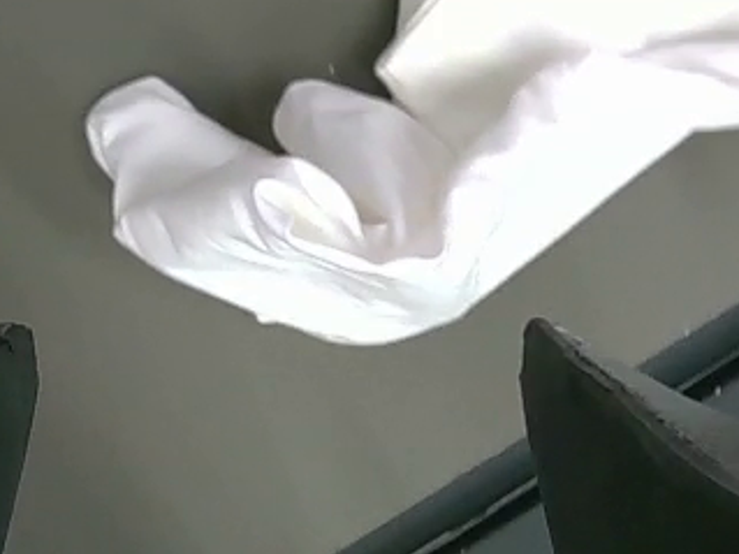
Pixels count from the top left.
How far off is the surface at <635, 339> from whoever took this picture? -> 51.4cm.
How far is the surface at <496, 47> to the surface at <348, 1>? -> 7.1cm.
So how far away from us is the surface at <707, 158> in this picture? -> 49.9cm.
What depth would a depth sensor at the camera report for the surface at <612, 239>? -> 49.3cm.
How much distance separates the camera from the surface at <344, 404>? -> 46.7cm.
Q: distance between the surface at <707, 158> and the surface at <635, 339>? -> 10.4cm.
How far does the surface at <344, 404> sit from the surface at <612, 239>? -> 16.6cm.
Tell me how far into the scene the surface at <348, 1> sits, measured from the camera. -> 41.6cm.
